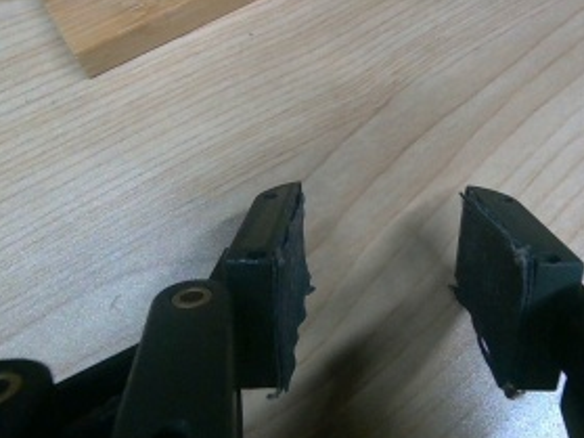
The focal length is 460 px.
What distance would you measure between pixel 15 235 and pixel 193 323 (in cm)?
7.7

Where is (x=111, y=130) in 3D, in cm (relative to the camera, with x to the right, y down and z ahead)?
(-4.8, -2.4, 12.8)

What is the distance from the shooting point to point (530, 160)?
0.117m

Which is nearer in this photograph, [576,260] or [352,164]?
[576,260]

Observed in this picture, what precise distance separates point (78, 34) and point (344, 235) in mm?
89

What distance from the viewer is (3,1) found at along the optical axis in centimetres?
14.6

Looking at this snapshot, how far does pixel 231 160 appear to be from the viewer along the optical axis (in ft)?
0.403

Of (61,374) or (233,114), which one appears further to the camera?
(233,114)

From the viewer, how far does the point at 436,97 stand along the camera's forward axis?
0.126 meters

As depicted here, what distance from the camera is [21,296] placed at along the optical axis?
114 millimetres

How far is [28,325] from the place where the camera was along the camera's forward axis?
0.366 ft

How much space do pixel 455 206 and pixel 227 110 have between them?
0.221 feet

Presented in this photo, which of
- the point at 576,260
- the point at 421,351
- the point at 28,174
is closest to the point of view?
the point at 576,260

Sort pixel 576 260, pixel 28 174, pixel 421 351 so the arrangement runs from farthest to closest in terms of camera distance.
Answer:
pixel 28 174
pixel 421 351
pixel 576 260

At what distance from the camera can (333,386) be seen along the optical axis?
0.334 feet

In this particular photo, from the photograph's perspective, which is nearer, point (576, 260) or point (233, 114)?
point (576, 260)

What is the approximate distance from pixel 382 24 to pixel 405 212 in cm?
6.2

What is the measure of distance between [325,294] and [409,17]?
0.089 meters

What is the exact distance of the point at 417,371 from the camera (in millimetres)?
101

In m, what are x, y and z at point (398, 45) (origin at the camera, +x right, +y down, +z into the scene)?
(0.032, -0.052, 0.133)

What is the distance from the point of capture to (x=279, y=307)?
0.243 feet

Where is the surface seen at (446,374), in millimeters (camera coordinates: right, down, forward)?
(35, 35, 100)
